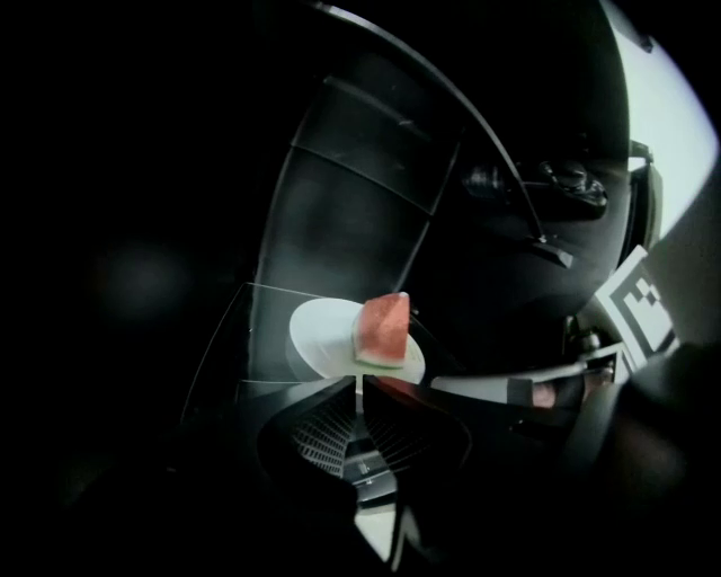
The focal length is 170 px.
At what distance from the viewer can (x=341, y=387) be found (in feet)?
0.28

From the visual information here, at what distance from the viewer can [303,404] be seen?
63 millimetres

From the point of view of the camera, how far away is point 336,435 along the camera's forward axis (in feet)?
0.25

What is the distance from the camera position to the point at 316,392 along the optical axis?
0.245 ft
